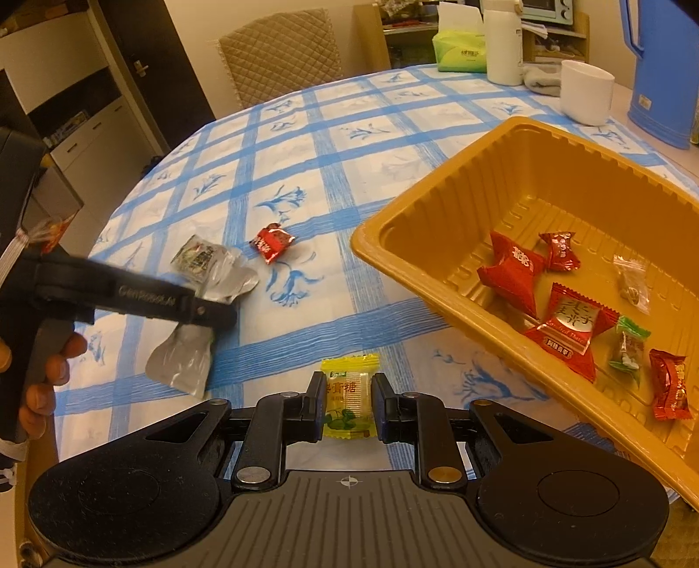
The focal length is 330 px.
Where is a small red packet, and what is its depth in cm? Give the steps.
Position in the image: (273, 239)
Opposite edges: (260, 252), (283, 230)
Size in the image = sqrt((283 - 260)^2 + (252 - 230)^2) = 32 px
Real size: about 2.8 cm
Distance from the camera = focal length * real size / size in the image = 330 * 2.8 / 32 = 28.9 cm
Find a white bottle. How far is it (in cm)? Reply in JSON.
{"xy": [496, 42], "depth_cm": 38.2}
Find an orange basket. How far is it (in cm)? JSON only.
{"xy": [530, 178], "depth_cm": 24.1}
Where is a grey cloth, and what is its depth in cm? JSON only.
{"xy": [542, 77], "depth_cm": 37.8}
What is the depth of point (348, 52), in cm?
109.6
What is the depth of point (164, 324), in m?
0.260
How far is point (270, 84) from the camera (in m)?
1.020
